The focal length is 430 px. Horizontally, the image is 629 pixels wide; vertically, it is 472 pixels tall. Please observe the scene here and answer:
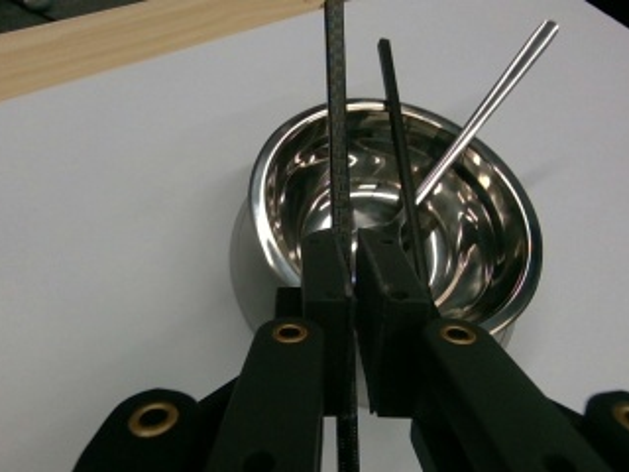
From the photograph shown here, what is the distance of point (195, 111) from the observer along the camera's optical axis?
275 millimetres

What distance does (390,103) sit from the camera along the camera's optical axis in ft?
0.747

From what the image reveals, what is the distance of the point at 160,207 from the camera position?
0.233m

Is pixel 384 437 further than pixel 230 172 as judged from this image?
No

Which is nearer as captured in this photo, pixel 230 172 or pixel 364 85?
pixel 230 172

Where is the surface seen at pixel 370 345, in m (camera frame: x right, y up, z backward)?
(0.011, -0.022, -0.085)

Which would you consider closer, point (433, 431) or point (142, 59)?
point (433, 431)

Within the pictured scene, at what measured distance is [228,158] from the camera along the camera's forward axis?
25.9 centimetres

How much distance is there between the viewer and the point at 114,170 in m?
0.241

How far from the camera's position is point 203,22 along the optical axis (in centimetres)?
35.4

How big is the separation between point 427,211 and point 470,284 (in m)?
0.046

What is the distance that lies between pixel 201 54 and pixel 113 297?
0.191m

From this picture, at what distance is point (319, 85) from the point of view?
0.307 metres

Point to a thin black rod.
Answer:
(339, 118)

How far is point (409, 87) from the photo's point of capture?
32.3 centimetres

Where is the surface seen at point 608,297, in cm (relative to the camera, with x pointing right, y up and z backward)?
(17.5, -3.7, -25.4)

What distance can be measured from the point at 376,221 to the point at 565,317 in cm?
12.0

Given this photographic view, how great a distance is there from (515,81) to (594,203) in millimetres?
125
